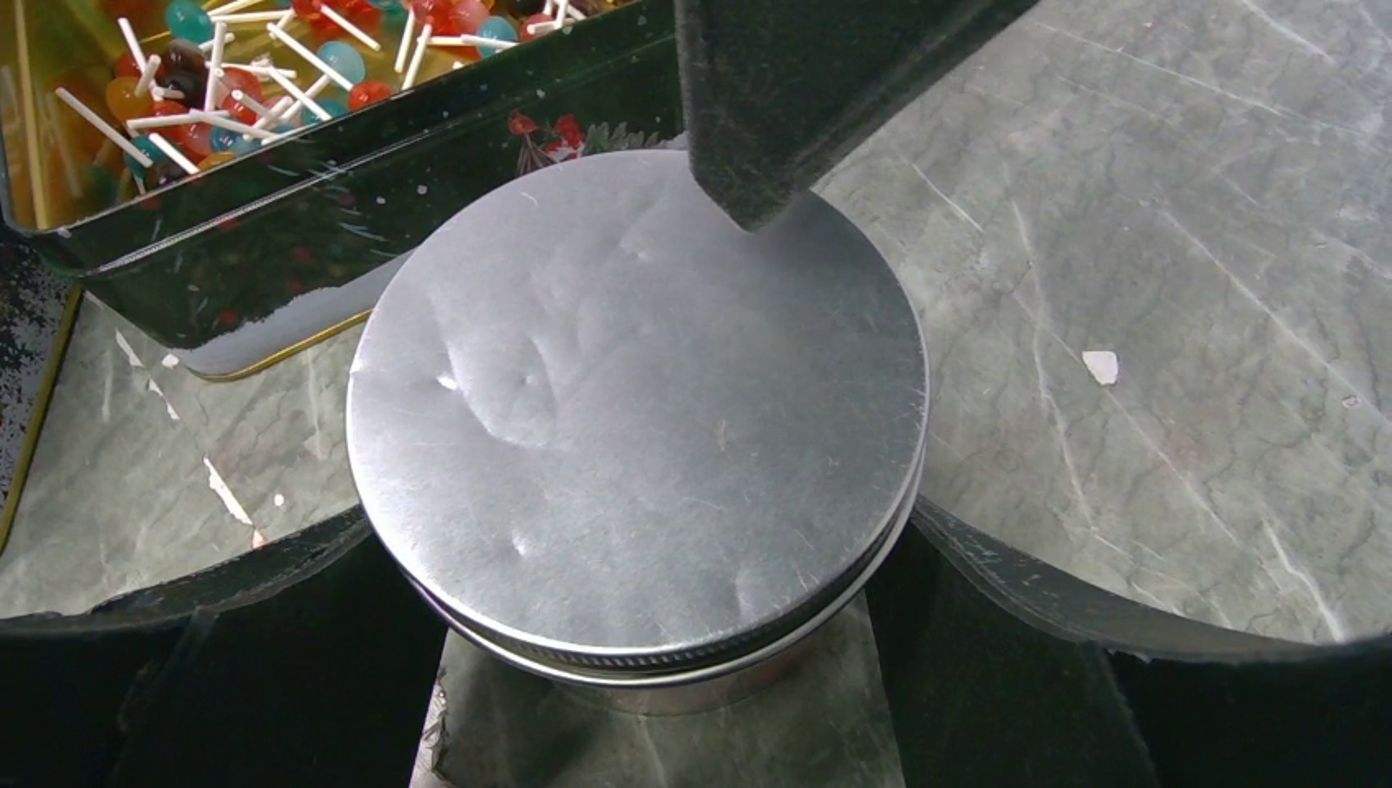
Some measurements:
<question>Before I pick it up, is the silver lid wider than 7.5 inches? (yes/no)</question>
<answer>No</answer>
